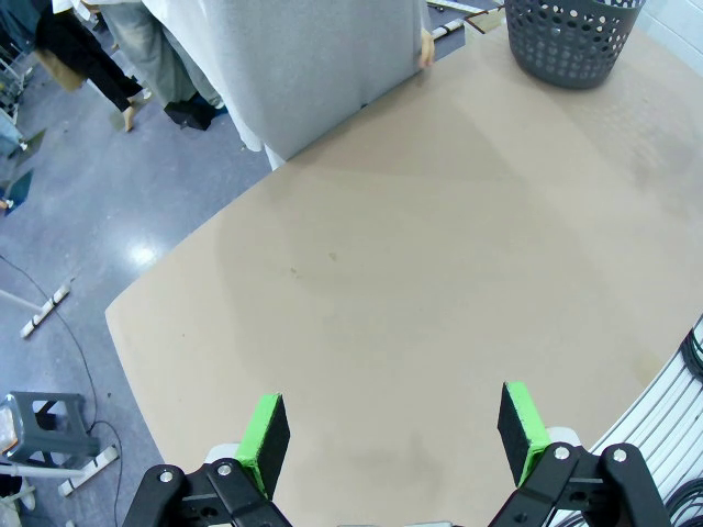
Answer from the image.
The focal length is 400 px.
Comparing the spot at pixel (x=571, y=462) with the spot at pixel (x=229, y=269), the nearer to the camera is the spot at pixel (x=571, y=462).
Comparing the spot at pixel (x=571, y=466) with the spot at pixel (x=136, y=329), the nearer to the camera is the spot at pixel (x=571, y=466).
Comparing the spot at pixel (x=81, y=404) with the spot at pixel (x=380, y=154), the nearer to the camera is the spot at pixel (x=380, y=154).
Seen from the camera, the spot at pixel (x=337, y=507) lies at a depth of 0.42 m.
The distance separating the spot at pixel (x=229, y=269) and the spot at pixel (x=81, y=404) is roughly 1.60 m.
The direct distance between the spot at pixel (x=380, y=154) and the spot at pixel (x=136, y=329) works out to 0.47 m.
